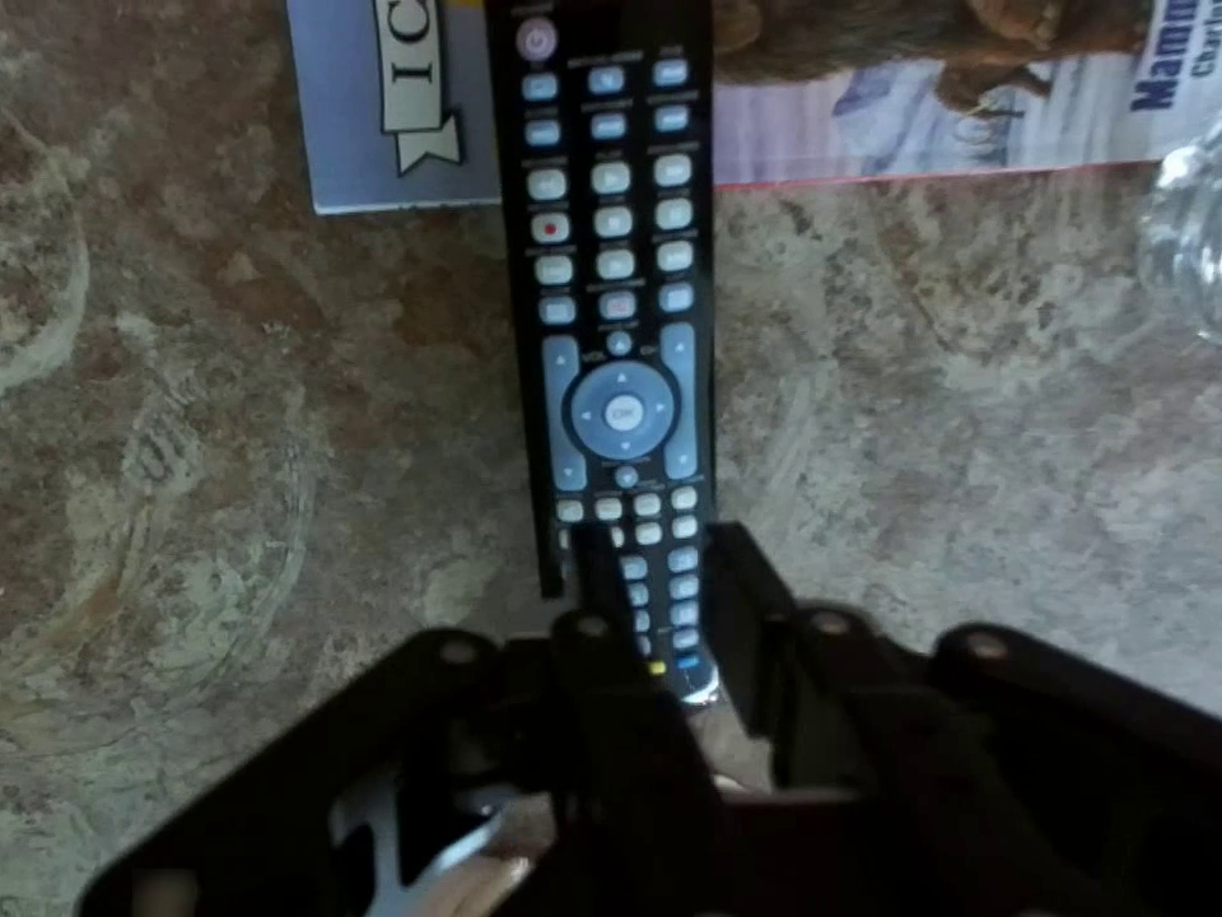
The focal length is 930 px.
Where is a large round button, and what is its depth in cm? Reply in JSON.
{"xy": [623, 403], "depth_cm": 19.8}
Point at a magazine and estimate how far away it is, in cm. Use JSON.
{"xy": [1058, 84], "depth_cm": 22.4}
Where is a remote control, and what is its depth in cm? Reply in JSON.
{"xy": [600, 61], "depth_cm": 17.5}
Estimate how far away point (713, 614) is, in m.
0.163
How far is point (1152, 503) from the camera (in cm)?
27.1
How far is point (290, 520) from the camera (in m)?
0.265
